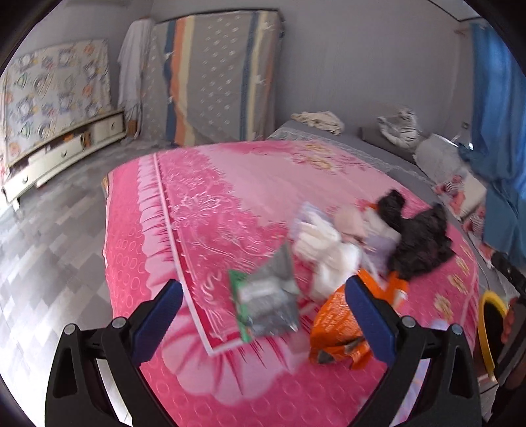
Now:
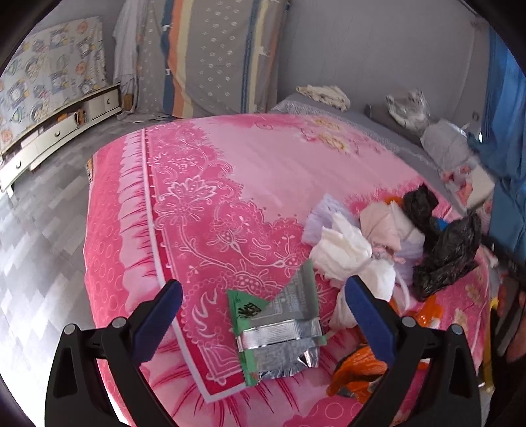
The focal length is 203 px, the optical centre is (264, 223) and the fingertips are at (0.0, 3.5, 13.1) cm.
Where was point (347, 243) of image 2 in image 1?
[319, 232]
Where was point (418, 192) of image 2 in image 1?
[390, 196]
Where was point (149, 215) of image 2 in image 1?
[167, 219]
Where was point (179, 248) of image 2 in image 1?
[191, 243]
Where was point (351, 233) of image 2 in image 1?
[323, 224]
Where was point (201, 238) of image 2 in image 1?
[208, 236]
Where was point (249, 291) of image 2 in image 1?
[245, 272]
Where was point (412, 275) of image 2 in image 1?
[384, 262]
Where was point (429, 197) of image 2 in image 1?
[398, 198]
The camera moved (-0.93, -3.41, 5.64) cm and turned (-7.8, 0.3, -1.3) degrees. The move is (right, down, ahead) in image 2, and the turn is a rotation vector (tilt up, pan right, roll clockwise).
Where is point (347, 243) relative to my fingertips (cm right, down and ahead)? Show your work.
Same point in image 1: (319, 232)
Lens distortion: small
Without the rotation = (319, 232) rotated by (7.8, -0.3, 1.3) degrees = (318, 206)
Shift in y = 206 - 243 = -37 px
Pixels from centre = 206 - 223 = -17 px
Depth = (focal length * move down - pixels from centre * move ahead) / shift = (203 * (-3.41) - (-17) * 5.64) / (-37) = (-692.23 - (-95.88)) / (-37) = -596.35 / (-37) = 16.1 cm
Right of the camera ~ 7.1 cm
Down from the camera ~ 1.7 cm
From the fingertips = (right, down, depth) - fingertips = (7.1, 1.7, 16.1) - (0.0, 3.5, 13.1) = (7.1, -1.8, 3.0) cm
Is that point where the fingertips would close? no
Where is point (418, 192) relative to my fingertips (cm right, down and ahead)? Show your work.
Same point in image 1: (390, 196)
Lens distortion: too large to triangulate
Depth ~ 20.4 cm
Right of the camera ~ 20.0 cm
Down from the camera ~ -4.0 cm
From the fingertips = (right, down, depth) - fingertips = (20.0, -4.0, 20.4) - (0.0, 3.5, 13.1) = (20.0, -7.5, 7.3) cm
Is that point where the fingertips would close? no
